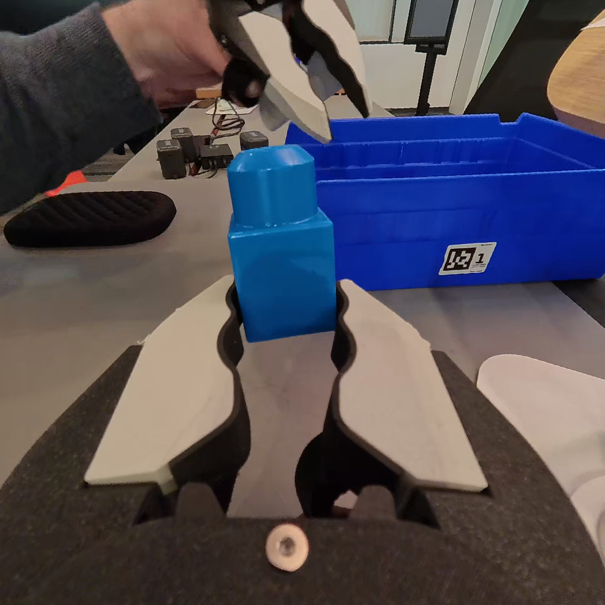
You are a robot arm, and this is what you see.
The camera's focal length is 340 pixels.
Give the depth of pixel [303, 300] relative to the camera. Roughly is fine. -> 11 centimetres.
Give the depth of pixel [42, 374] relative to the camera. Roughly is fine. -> 23 centimetres.
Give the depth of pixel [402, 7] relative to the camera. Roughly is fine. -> 416 centimetres.
